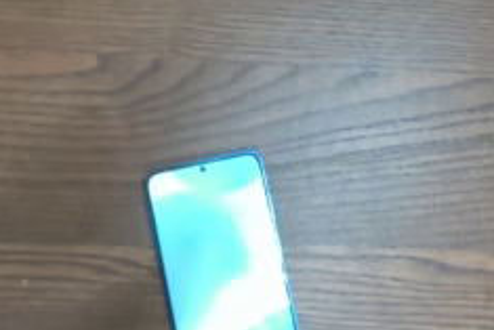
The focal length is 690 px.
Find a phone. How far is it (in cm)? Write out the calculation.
Position in the image: (230, 305)
Edge pixels: (169, 300), (284, 277)
Apparent size = √((284 − 169)² + (300 − 277)²) = 117 px
Actual size ≈ 7.3 cm
Distance = focal length × actual size ÷ apparent size = 690 × 7.3 ÷ 117 = 43.1 cm
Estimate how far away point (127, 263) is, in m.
0.430
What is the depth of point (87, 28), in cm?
45.3
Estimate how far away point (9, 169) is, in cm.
43.0
